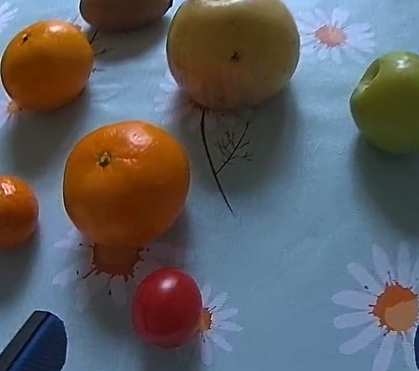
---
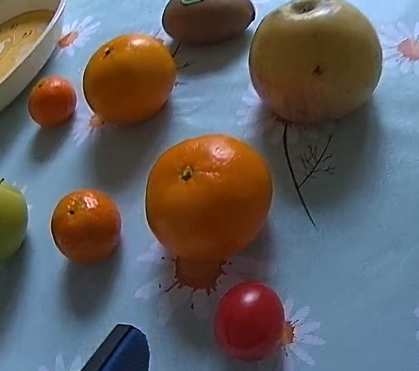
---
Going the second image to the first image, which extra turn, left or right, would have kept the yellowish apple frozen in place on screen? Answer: left
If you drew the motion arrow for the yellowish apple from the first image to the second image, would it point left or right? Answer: right
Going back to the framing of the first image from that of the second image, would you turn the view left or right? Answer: right
